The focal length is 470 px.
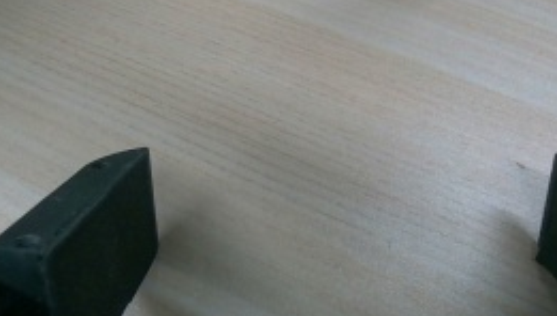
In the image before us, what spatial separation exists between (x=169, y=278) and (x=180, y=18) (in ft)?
0.337

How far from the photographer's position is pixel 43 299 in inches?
2.58

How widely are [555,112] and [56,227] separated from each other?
158 mm

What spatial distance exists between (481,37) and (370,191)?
0.265ft

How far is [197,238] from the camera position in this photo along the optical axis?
0.142m

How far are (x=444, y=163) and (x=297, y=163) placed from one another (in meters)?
0.048

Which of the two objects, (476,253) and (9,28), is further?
(9,28)

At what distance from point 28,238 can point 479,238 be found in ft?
0.391

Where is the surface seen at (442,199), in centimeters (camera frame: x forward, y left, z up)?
(14.4, -5.2, -1.3)

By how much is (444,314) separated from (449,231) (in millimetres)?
25

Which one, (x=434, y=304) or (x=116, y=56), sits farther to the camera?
(x=116, y=56)

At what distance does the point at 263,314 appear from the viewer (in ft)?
0.429

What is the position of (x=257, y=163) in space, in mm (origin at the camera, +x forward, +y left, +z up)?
(153, 7, -2)

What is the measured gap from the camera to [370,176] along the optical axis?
0.149 metres

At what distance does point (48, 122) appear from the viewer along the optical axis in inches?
6.49

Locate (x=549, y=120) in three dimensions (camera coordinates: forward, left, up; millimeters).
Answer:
(155, -94, 13)

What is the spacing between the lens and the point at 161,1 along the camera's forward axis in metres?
0.191

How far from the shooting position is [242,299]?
133 millimetres

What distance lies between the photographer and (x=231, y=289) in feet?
0.441

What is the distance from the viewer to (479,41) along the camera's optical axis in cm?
17.3
